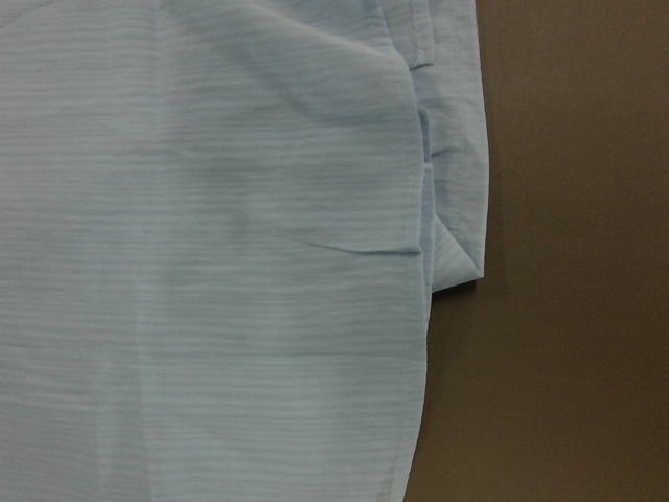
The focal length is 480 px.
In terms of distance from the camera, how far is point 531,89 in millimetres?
247

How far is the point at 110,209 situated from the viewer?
0.903 feet

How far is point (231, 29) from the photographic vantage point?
267 millimetres

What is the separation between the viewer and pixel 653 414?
231 millimetres

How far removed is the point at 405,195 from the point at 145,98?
0.157 metres

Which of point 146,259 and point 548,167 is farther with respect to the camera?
point 146,259

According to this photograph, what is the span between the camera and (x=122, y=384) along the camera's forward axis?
0.876 ft

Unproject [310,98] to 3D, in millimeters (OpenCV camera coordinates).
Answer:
(-13, -82, 262)

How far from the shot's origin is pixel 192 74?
272mm

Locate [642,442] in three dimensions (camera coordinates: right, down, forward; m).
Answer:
(0.147, 0.093, 0.231)

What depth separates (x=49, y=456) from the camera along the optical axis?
27.0 centimetres

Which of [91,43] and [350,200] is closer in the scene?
[350,200]

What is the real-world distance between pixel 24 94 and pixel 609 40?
0.327m

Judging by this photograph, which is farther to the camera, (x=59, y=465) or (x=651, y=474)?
(x=59, y=465)

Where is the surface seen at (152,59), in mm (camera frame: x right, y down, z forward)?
(-105, -109, 276)

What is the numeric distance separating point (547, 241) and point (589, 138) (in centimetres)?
5.5

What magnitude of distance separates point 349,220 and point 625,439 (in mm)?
172

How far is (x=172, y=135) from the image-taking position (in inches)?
10.68

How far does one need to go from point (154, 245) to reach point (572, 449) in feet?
0.792

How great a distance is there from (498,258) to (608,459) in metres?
0.110

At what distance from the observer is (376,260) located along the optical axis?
25.1cm
